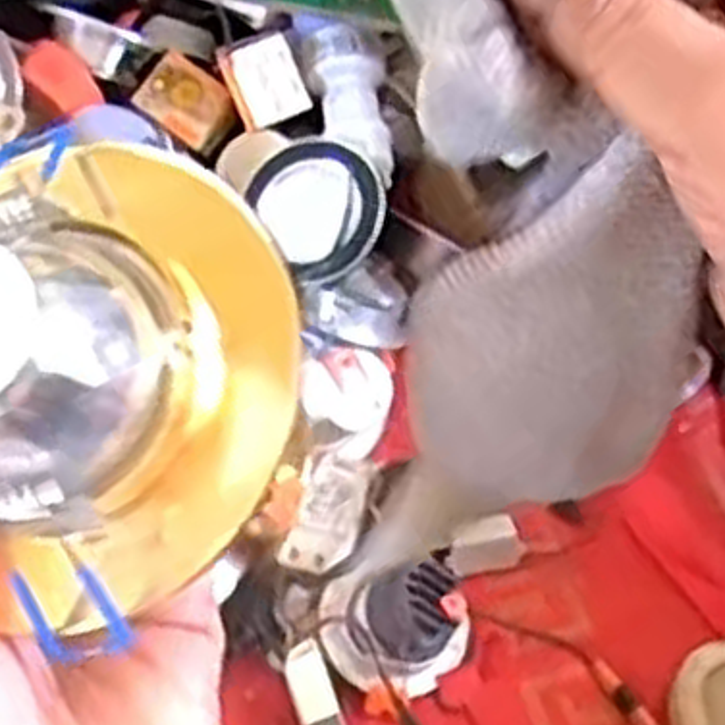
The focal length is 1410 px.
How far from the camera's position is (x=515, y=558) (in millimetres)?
885

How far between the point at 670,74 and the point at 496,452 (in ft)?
0.312

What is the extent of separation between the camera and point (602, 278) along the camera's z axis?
28.5cm

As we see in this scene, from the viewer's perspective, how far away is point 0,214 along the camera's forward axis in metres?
0.270

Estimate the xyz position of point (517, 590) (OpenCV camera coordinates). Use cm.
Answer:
(9.6, 14.0, 87.1)

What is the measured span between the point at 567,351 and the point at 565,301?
14 millimetres

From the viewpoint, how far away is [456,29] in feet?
0.875

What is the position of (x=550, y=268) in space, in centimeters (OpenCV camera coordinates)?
(3.8, -1.9, 28.0)

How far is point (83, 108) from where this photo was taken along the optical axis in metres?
0.961

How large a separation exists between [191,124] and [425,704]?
16.43 inches

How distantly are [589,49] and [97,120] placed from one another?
0.734 meters

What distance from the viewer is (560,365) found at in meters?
0.297

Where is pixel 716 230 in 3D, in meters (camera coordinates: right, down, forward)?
(0.068, -0.025, 0.266)

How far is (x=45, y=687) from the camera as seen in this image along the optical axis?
0.935ft

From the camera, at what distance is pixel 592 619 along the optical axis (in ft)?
2.817

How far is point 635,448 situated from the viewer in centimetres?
32.2
